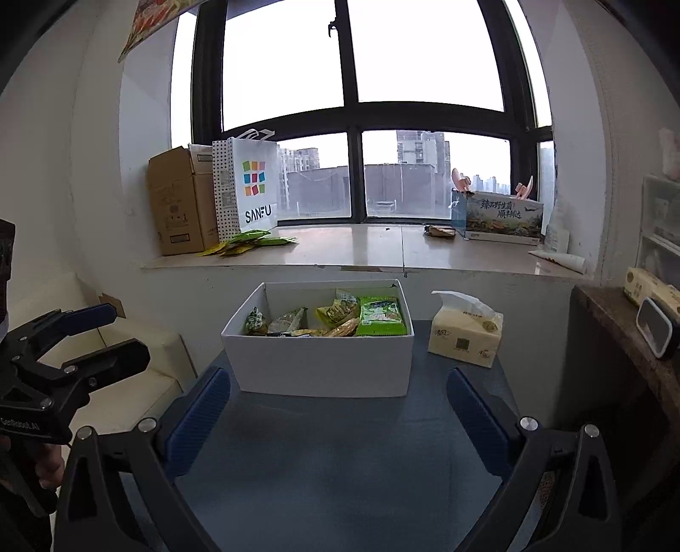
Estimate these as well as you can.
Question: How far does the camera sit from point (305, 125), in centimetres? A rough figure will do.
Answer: About 96 cm.

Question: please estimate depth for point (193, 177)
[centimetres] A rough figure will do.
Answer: About 72 cm.

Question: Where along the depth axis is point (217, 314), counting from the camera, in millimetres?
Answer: About 745 mm.

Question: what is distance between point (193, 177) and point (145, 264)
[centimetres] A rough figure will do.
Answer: About 37 cm.

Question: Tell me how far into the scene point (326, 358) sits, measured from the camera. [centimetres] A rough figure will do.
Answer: About 36 cm.

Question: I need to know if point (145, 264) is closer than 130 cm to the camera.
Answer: Yes.

